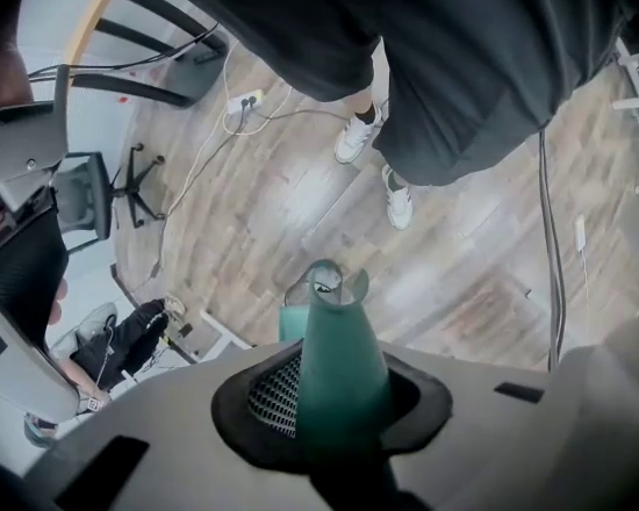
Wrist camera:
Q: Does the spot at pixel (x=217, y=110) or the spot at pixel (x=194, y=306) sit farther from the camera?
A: the spot at pixel (x=194, y=306)
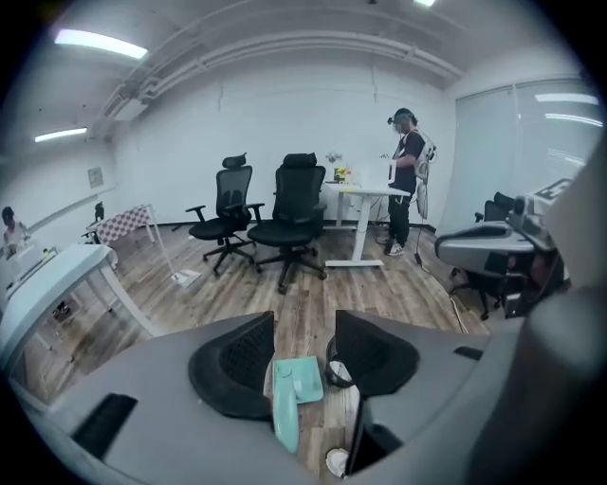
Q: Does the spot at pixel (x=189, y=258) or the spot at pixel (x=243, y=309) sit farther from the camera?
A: the spot at pixel (x=189, y=258)
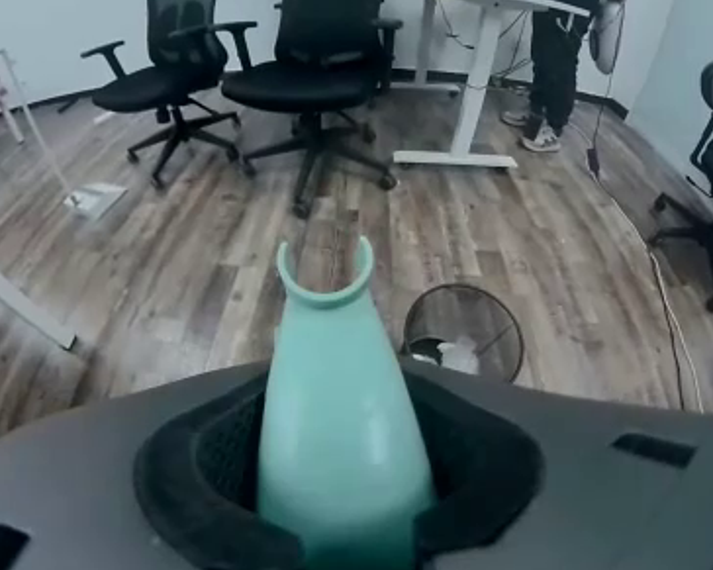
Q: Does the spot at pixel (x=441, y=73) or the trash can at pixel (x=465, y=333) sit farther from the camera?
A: the spot at pixel (x=441, y=73)
